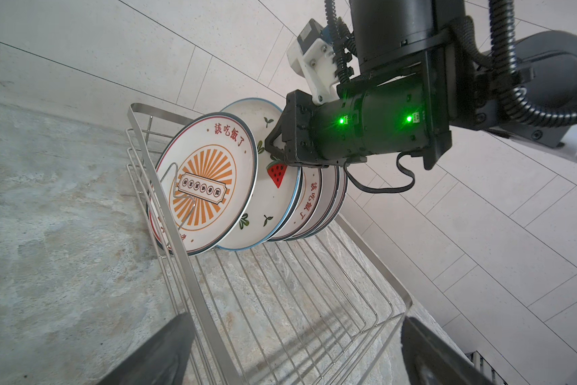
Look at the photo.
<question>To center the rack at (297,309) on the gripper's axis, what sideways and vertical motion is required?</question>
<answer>right 0.5 cm / down 22.5 cm</answer>
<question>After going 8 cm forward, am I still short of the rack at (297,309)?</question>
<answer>yes</answer>
